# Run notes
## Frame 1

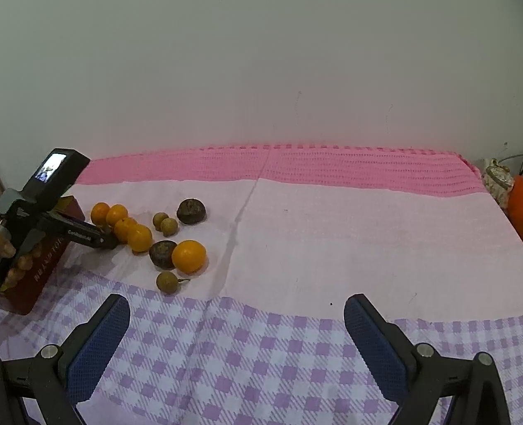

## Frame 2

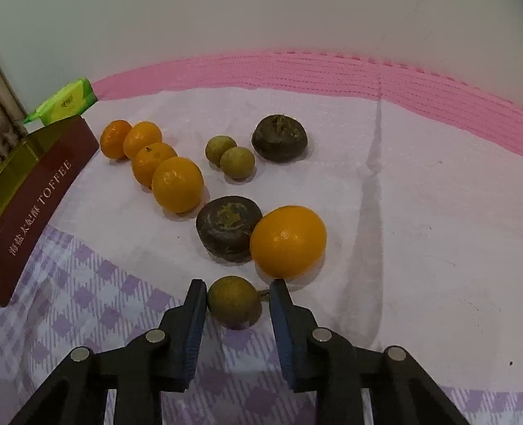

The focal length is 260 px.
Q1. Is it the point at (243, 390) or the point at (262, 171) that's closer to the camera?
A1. The point at (243, 390)

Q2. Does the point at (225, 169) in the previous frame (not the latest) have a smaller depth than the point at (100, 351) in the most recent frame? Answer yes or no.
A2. No

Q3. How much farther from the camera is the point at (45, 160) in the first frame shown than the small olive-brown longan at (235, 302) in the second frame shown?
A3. 13.2 cm

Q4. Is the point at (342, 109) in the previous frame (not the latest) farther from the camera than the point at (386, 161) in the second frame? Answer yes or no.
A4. Yes

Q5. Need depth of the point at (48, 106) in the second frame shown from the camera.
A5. 30.1 cm

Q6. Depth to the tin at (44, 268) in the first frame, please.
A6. 27.3 cm

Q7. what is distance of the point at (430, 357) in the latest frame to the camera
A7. 9.2 cm

